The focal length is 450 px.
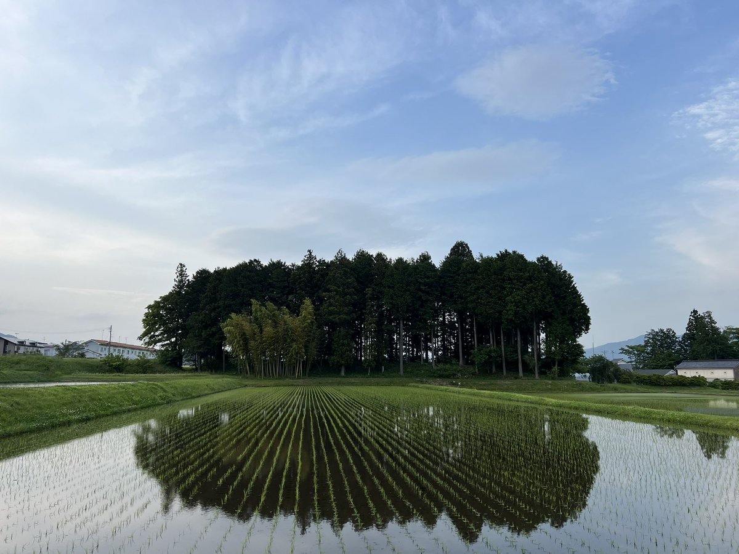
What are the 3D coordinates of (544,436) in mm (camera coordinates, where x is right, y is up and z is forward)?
(5395, -4919, 13984)

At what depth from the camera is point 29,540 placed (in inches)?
215

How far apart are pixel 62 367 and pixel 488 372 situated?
40.7m

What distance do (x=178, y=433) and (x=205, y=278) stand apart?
5059 centimetres

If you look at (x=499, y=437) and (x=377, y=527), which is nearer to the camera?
(x=377, y=527)

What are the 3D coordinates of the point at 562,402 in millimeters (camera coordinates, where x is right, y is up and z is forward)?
(10038, -6548, 23531)

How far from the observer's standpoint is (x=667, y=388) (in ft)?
140

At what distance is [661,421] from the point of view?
688 inches

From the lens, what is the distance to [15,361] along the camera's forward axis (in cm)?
3422

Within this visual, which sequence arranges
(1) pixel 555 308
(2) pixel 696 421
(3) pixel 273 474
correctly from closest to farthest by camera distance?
1. (3) pixel 273 474
2. (2) pixel 696 421
3. (1) pixel 555 308

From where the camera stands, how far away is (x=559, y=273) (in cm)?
5188

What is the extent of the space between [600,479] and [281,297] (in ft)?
167

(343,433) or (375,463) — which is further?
(343,433)

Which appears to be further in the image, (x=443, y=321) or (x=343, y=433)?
(x=443, y=321)

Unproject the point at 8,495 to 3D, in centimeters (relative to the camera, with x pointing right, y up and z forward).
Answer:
(-575, -348, 721)

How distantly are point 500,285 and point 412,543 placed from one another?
4630cm

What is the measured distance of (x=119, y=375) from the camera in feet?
123

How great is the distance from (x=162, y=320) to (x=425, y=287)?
34.3m

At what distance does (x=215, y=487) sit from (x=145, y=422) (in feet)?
30.9

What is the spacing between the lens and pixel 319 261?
195 feet

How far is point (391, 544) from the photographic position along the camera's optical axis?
17.8ft

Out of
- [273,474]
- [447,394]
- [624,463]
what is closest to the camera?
[273,474]

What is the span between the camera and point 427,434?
45.4 ft
